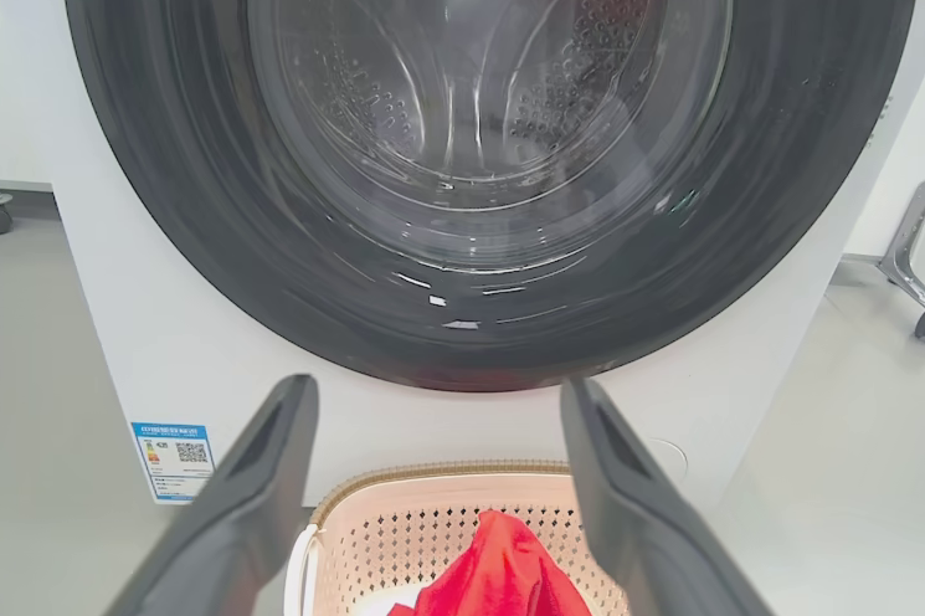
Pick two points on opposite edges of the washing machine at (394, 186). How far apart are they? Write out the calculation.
Real span ≈ 56.6 cm
Edges: (54, 186), (868, 186)
Apparent span = 868 - 54 = 814 px
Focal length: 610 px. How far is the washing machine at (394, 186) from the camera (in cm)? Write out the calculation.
Depth = focal length * real span / apparent span = 610 * 56.6 / 814 = 42.4 cm
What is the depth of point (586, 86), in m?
0.420
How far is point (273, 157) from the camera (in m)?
0.407
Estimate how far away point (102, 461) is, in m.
0.650
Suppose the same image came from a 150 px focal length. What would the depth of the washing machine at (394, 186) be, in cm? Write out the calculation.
Depth = focal length * real span / apparent span = 150 * 56.6 / 814 = 10.4 cm
